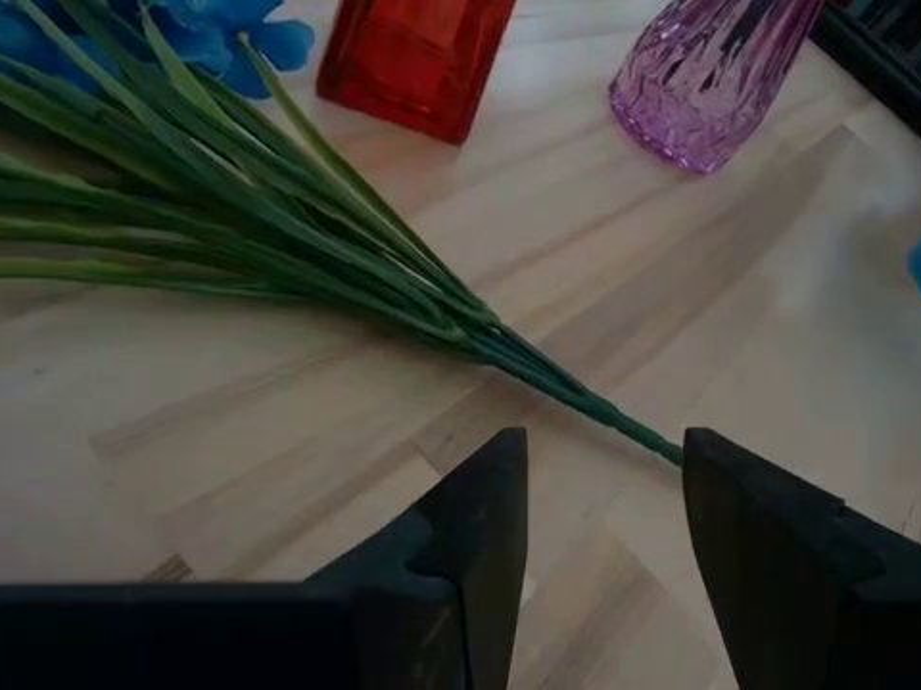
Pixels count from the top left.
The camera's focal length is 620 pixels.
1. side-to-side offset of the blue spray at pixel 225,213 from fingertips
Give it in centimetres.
Left by 8.7 cm.
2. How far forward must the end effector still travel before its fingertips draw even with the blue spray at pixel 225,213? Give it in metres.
Approx. 0.050 m.
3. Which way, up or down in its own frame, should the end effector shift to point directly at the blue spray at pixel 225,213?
Up.
